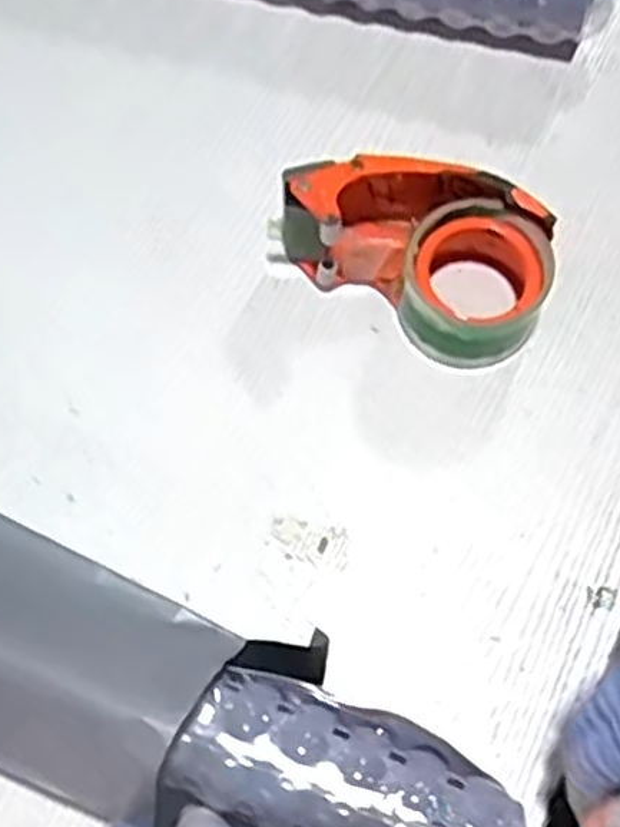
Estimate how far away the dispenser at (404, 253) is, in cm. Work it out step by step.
Edge pixels: (283, 175), (544, 305)
Physical span ≈ 17.0 cm
Span in the image = √((544 − 283)² + (305 − 175)²) = 292 px
Focal length ≈ 970 px
Distance from the camera = focal length × physical span / span in the image = 970 × 17.0 / 292 = 56.5 cm
